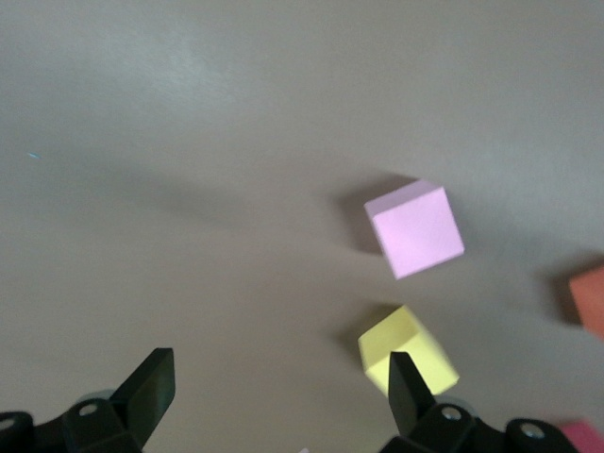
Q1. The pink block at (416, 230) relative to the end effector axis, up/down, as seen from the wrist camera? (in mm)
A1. 50 up

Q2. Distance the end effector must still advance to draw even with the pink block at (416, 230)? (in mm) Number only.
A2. 141

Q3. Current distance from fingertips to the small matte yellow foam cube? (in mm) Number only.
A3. 213

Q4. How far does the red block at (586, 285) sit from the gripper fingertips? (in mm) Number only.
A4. 346

